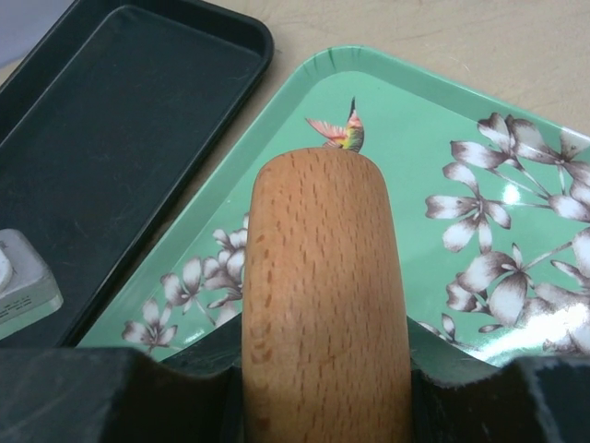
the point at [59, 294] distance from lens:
0.19 m
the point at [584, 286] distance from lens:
0.21 m
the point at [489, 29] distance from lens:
0.28 m
